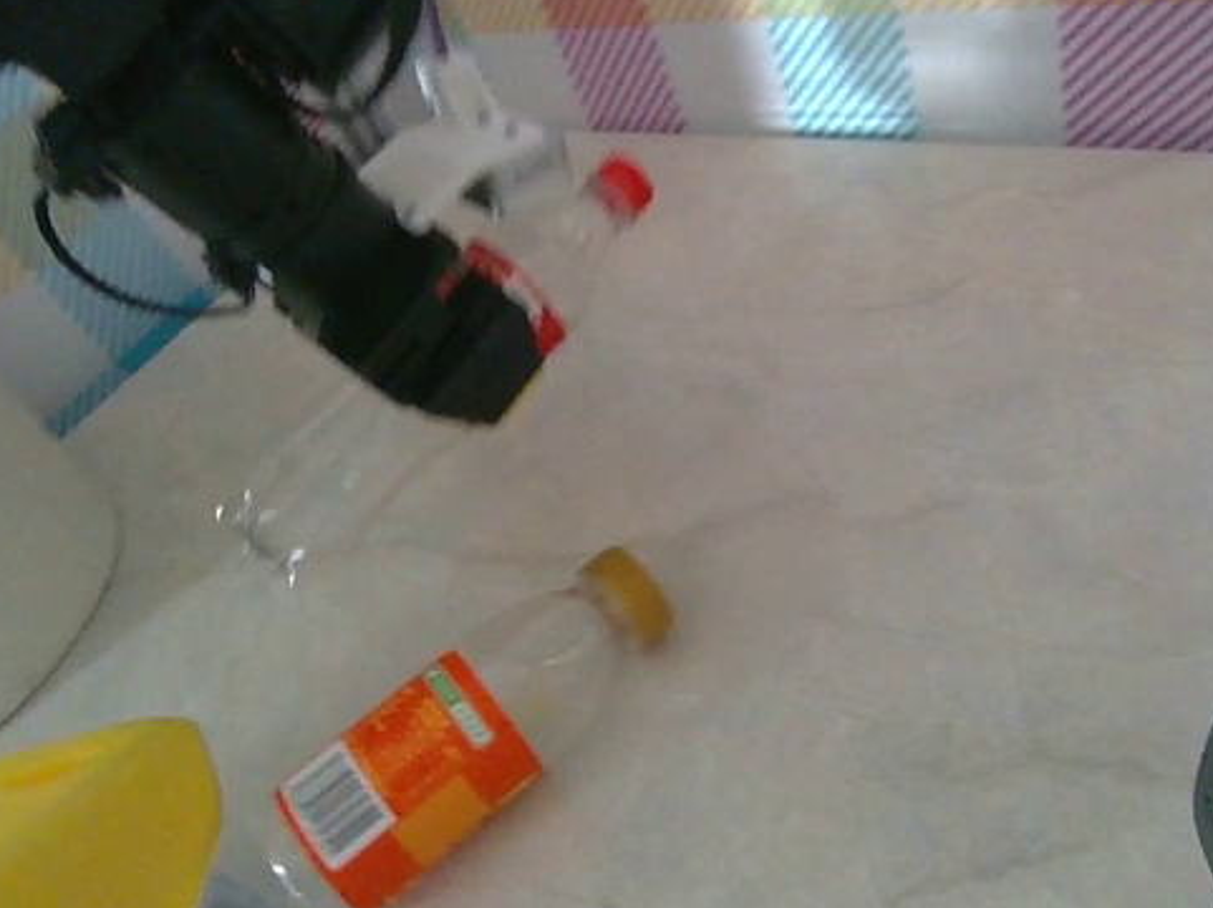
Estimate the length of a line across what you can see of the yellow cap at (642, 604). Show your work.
Real size ≈ 3.9 cm
Edges: (601, 555), (666, 632)
Apparent size = √((666 - 601)² + (632 - 555)²) = 101 px
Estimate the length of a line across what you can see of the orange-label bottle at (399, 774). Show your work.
Real size ≈ 5.2 cm
Edges: (358, 724), (456, 843)
Apparent size = √((456 - 358)² + (843 - 724)²) = 154 px
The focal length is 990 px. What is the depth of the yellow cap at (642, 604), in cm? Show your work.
Distance from the camera = focal length · real size / apparent size = 990 · 3.9 / 101 = 38.2 cm
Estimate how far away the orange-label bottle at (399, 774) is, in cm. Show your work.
Distance from the camera = focal length · real size / apparent size = 990 · 5.2 / 154 = 33.4 cm
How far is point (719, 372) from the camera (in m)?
0.507
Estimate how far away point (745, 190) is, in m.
0.620
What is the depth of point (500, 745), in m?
0.339
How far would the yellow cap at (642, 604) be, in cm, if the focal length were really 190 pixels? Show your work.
Distance from the camera = focal length · real size / apparent size = 190 · 3.9 / 101 = 7.3 cm
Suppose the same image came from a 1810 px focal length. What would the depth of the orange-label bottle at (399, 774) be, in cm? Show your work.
Distance from the camera = focal length · real size / apparent size = 1810 · 5.2 / 154 = 61.1 cm
